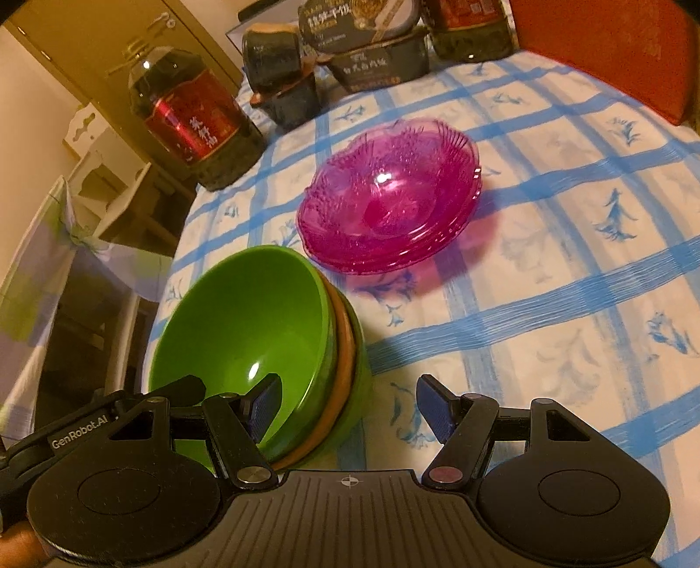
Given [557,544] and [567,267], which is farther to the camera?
[567,267]

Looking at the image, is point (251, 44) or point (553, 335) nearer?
point (553, 335)

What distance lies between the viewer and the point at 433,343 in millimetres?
250

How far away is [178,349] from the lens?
22.5 cm

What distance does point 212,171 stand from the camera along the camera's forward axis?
522mm

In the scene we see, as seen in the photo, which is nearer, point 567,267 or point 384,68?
point 567,267

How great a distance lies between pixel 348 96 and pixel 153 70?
0.35 m

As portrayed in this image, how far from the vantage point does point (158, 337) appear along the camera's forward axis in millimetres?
432

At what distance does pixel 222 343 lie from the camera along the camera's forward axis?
0.806 feet

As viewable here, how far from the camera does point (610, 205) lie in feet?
0.73

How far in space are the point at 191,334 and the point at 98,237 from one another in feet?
5.08

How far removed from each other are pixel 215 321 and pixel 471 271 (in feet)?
0.70

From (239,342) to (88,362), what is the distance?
1215 mm

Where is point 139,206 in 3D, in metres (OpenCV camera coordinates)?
(-0.983, -0.451, 1.263)

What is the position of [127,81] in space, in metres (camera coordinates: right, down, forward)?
(-1.304, -1.298, 1.250)

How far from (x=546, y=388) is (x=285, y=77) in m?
0.57

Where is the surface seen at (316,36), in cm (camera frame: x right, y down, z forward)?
(-5.6, -45.8, 42.3)

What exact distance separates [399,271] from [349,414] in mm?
153

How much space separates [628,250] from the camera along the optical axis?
20.0 centimetres

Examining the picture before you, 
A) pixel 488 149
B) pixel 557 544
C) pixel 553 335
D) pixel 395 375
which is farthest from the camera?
pixel 488 149

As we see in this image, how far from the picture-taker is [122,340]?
771 mm

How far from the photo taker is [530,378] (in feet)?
0.67

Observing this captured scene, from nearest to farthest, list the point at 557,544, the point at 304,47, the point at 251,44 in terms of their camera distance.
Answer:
1. the point at 557,544
2. the point at 251,44
3. the point at 304,47
